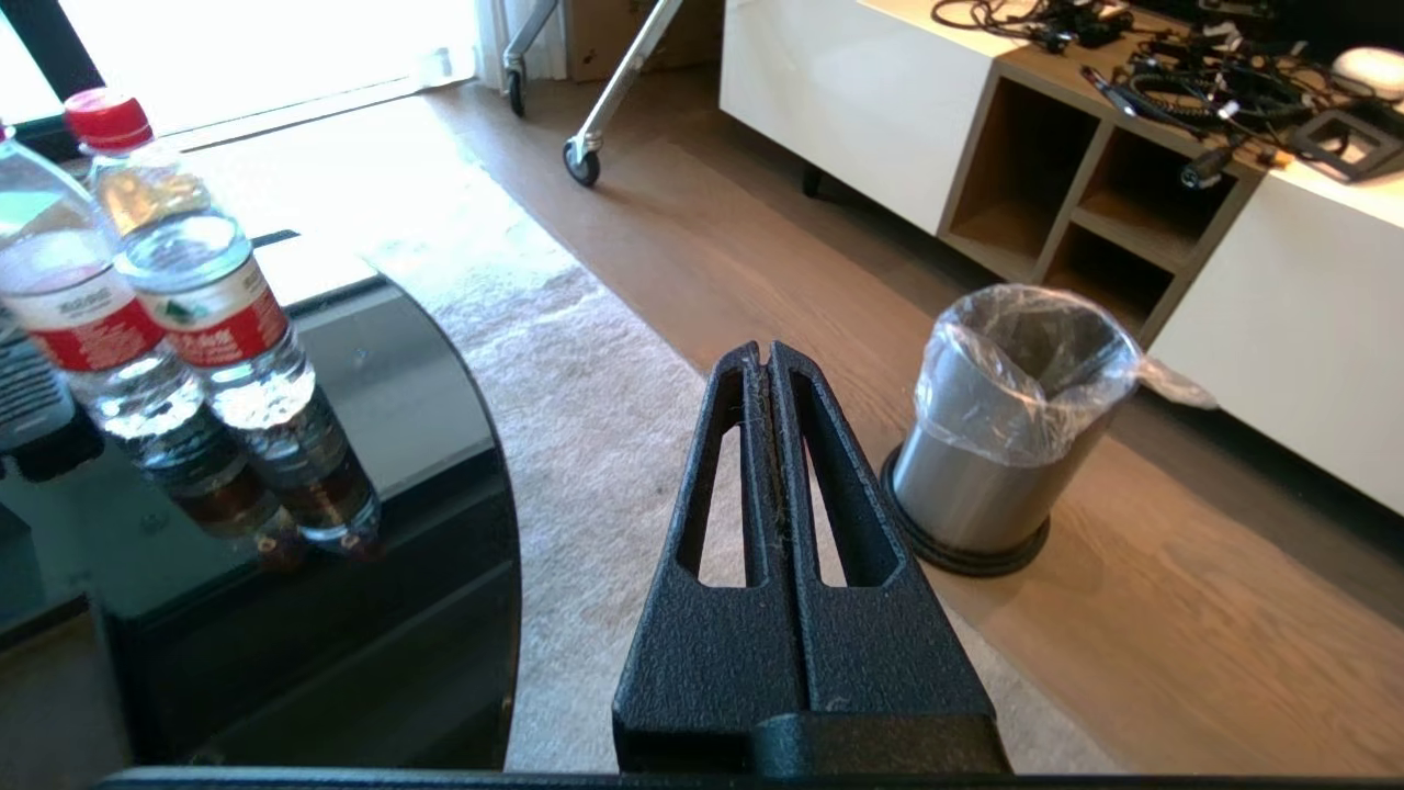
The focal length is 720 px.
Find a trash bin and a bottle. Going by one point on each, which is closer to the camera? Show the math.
Trash bin: at (992, 409), depth: about 71.5 cm
Bottle: at (188, 264), depth: about 38.1 cm
Comparison: 38.1 < 71.5
Closer to the camera: bottle
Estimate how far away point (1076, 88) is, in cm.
95.2
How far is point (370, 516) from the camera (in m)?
0.432
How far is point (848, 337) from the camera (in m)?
1.235
